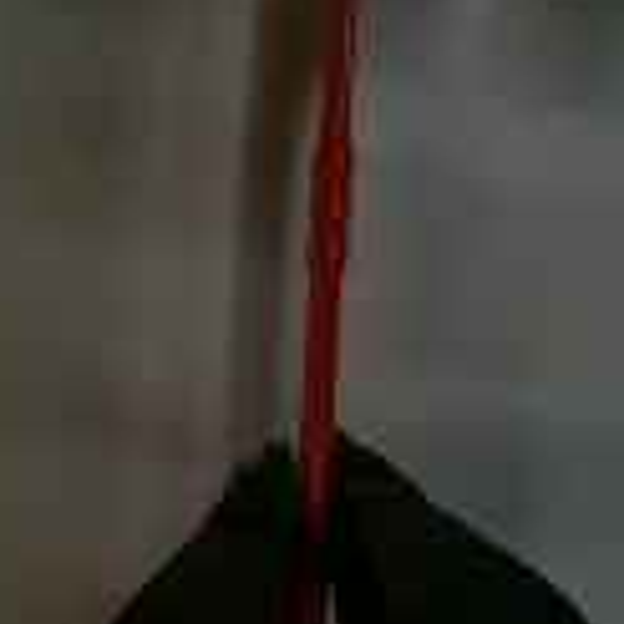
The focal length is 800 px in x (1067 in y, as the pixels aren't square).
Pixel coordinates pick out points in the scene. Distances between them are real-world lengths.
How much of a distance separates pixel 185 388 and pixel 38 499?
0.037m

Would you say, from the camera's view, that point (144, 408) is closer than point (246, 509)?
No

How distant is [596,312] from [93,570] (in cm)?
11.4

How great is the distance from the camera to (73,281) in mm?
165

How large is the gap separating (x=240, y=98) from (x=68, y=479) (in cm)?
7.0

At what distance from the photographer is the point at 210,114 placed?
0.538 feet

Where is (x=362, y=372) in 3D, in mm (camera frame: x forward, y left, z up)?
(166, -10, -10)

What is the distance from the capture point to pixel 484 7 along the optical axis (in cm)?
16.3

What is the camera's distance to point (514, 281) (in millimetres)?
165

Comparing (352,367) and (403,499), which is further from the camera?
(352,367)

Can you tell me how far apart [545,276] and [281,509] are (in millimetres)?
81

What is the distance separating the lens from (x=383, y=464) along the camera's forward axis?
4.75 inches

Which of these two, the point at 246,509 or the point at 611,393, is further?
the point at 611,393

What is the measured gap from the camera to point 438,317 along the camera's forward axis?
0.166 m

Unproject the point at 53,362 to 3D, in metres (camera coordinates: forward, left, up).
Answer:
(0.166, 0.055, -0.008)

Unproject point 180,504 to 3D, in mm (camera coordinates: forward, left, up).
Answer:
(167, 28, -31)

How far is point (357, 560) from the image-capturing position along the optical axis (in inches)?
3.90

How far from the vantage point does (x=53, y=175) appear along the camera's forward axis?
6.48 inches

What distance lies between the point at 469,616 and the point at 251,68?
0.346 ft

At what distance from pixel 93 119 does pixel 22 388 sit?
4.5 centimetres

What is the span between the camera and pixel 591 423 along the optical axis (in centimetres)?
16.7
